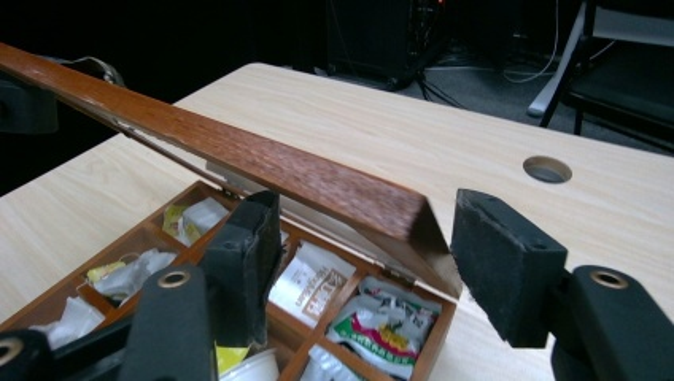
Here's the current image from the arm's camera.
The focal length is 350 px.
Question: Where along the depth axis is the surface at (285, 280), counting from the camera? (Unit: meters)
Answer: 0.257 m

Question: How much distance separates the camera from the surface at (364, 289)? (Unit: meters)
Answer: 0.243 m

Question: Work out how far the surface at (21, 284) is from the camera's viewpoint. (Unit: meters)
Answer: 0.325 m

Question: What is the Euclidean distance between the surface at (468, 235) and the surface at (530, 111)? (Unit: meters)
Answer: 1.722 m

